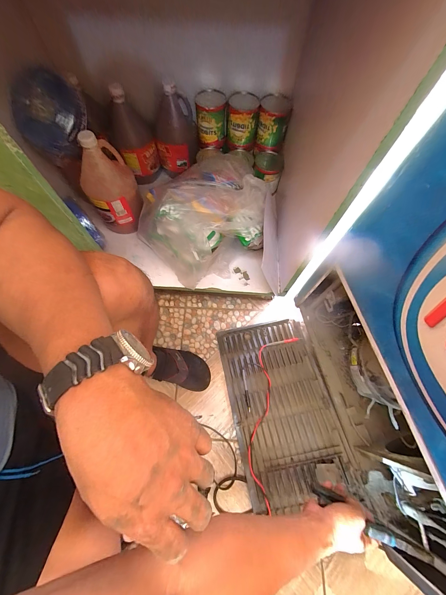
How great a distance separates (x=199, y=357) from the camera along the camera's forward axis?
2.391 feet

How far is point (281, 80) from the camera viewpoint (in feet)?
2.344

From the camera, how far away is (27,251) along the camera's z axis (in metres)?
0.210

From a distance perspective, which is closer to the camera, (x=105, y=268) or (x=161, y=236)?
(x=105, y=268)

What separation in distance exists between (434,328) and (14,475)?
0.653m

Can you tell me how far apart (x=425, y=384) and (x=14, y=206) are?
54.4 cm

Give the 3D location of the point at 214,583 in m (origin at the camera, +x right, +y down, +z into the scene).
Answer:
(-0.010, 0.314, 0.250)

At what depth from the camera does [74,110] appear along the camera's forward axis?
1.893 ft

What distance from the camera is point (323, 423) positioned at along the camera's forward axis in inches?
24.24

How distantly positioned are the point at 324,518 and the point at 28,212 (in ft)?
1.934

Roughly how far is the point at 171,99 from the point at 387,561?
1.358m

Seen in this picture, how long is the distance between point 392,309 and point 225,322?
0.508m

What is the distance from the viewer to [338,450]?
1.915 ft

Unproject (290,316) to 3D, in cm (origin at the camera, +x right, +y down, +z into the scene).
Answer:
(23.8, 6.6, 80.1)

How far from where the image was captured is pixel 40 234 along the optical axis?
0.763 ft

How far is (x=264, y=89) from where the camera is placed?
77.5 cm

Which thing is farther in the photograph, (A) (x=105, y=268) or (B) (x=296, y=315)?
(B) (x=296, y=315)

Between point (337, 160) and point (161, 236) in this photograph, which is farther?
point (337, 160)

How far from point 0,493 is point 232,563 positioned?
1.417 feet

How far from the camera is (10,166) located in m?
0.344

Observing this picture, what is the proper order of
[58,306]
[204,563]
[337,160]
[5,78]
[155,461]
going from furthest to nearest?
1. [337,160]
2. [5,78]
3. [204,563]
4. [58,306]
5. [155,461]

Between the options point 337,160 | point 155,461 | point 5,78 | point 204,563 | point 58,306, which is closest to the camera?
point 155,461

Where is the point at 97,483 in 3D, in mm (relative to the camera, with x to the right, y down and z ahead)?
(-81, 120, 147)
